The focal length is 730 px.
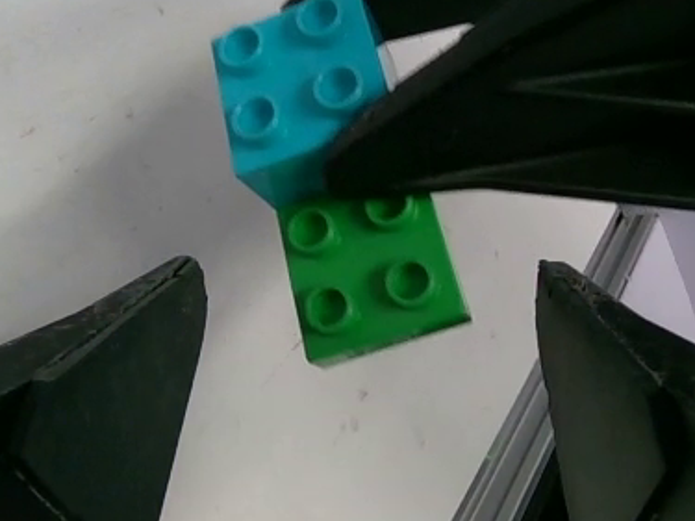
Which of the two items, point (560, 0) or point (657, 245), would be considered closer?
point (560, 0)

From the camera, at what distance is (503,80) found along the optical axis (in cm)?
11.7

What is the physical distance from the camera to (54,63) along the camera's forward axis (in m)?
0.265

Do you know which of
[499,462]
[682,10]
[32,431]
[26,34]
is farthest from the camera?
[499,462]

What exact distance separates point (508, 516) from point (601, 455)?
38.9 cm

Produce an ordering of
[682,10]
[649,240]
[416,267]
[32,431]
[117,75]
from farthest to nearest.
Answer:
[649,240]
[117,75]
[416,267]
[682,10]
[32,431]

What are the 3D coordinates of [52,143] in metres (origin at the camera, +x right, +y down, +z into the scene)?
(-0.105, -0.042, 0.264)

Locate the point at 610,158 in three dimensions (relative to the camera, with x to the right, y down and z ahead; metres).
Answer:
(0.051, -0.019, 0.136)

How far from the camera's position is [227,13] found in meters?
0.321

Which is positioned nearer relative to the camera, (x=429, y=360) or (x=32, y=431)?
(x=32, y=431)

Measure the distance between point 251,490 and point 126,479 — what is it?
0.220m

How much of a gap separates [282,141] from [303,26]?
0.075ft

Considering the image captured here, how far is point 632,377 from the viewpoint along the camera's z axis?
0.284 ft

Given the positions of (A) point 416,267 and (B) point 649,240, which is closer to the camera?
(A) point 416,267

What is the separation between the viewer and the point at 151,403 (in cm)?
12.2

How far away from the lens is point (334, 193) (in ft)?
0.450

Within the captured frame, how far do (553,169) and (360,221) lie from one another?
38 mm

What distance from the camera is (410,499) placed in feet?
1.312

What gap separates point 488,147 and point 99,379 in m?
0.075

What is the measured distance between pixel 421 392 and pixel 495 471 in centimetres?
9.2

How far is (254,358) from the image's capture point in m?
0.327

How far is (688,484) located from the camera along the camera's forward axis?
0.234ft

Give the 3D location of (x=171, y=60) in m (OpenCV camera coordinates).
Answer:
(-0.073, -0.083, 0.301)
